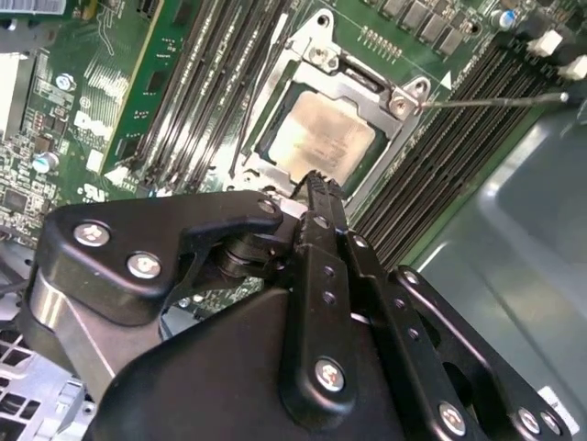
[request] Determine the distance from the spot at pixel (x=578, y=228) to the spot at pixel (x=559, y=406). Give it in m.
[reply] 0.07
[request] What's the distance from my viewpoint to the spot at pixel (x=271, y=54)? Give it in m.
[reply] 0.17
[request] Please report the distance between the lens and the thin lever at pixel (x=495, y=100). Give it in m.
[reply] 0.17
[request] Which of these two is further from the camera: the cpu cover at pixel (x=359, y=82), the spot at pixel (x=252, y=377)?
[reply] cpu cover at pixel (x=359, y=82)
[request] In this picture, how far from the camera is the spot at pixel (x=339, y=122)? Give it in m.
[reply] 0.18
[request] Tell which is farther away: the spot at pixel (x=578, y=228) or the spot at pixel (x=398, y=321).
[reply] spot at pixel (x=578, y=228)
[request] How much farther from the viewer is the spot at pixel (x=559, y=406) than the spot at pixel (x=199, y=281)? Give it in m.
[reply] 0.02
